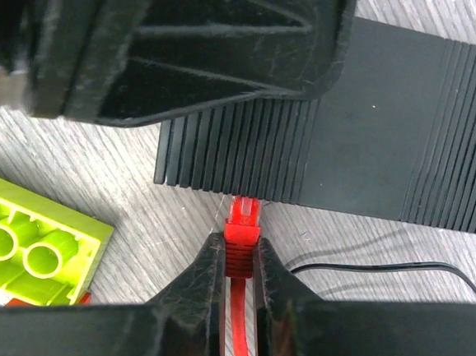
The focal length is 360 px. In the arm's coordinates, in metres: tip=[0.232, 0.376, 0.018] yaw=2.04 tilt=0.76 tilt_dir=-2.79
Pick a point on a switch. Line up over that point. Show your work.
Switch: pixel (398, 123)
Where the gripper would land: (241, 244)
Offset right in the image ≈ 0.052 m
Offset up in the image ≈ 0.048 m
Image right, in the arm's axes = (cos(yaw), sin(yaw)) = (cos(2.04), sin(2.04)) = (-0.452, 0.892)
Image up, in the arm's axes = (-sin(yaw), cos(yaw)) = (-0.892, -0.452)
Move = offset right × image right + offset up × image up = 0.052 × (-0.452, 0.892) + 0.048 × (-0.892, -0.452) = (-0.066, 0.025) m
Goal = tip + move = (0.232, 0.376) + (-0.066, 0.025) = (0.166, 0.401) m
Length of the move = √((-0.066)² + 0.025²) = 0.071 m
Lined up before the move (within 0.02 m)? 0.071 ≥ 0.02, so no
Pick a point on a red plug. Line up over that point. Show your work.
Red plug: pixel (242, 226)
Where the gripper would land: (241, 244)
Offset right in the image ≈ -0.001 m
Offset up in the image ≈ 0.011 m
Image right, in the arm's axes = (cos(yaw), sin(yaw)) = (cos(2.04), sin(2.04)) = (-0.452, 0.892)
Image up, in the arm's axes = (-sin(yaw), cos(yaw)) = (-0.892, -0.452)
Move = offset right × image right + offset up × image up = -0.001 × (-0.452, 0.892) + 0.011 × (-0.892, -0.452) = (-0.009, -0.006) m
Goal = tip + move = (0.232, 0.376) + (-0.009, -0.006) = (0.223, 0.370) m
Length of the move = √((-0.009)² + (-0.006)²) = 0.011 m
Lined up before the move (within 0.02 m)? 0.011 < 0.02, so yes
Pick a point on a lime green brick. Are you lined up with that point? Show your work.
Lime green brick: pixel (2, 234)
Where the gripper would land: (241, 244)
Offset right in the image ≈ -0.088 m
Offset up in the image ≈ 0.009 m
Image right, in the arm's axes = (cos(yaw), sin(yaw)) = (cos(2.04), sin(2.04)) = (-0.452, 0.892)
Image up, in the arm's axes = (-sin(yaw), cos(yaw)) = (-0.892, -0.452)
Move = offset right × image right + offset up × image up = -0.088 × (-0.452, 0.892) + 0.009 × (-0.892, -0.452) = (0.032, -0.083) m
Goal = tip + move = (0.232, 0.376) + (0.032, -0.083) = (0.264, 0.293) m
Length of the move = √(0.032² + (-0.083)²) = 0.089 m
Lined up (within 0.02 m)? 0.089 ≥ 0.02, so no
